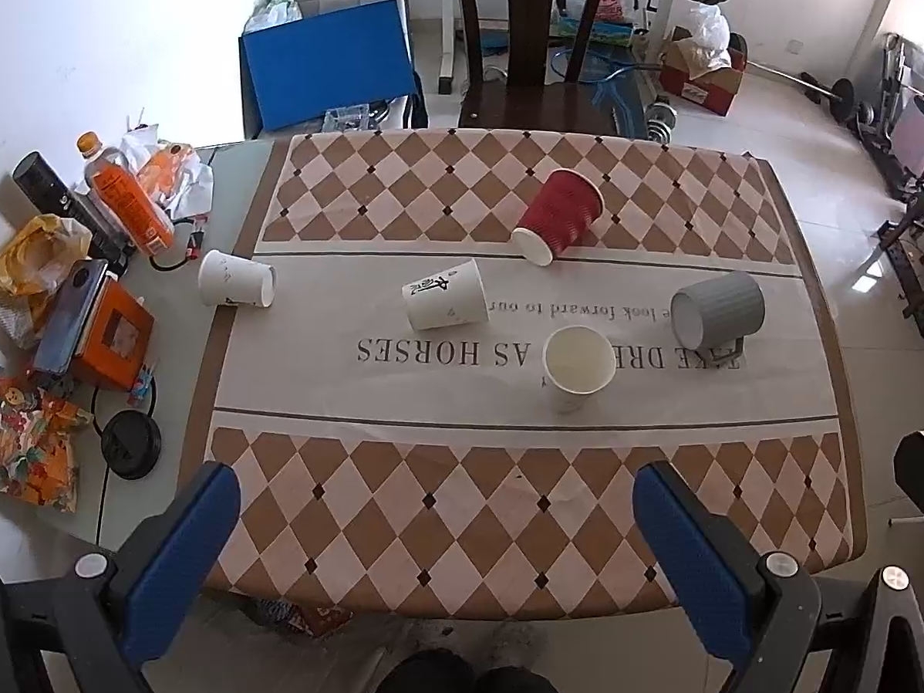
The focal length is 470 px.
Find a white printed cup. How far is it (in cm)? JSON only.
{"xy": [444, 304], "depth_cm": 53.1}
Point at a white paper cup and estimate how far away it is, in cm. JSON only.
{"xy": [577, 363], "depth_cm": 47.1}
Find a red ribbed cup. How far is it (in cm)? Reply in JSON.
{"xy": [560, 215], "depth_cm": 56.8}
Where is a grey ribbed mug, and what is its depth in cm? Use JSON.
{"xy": [718, 308], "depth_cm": 48.5}
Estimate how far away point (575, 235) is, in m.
0.590
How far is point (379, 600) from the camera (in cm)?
43.3
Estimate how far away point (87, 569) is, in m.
0.063
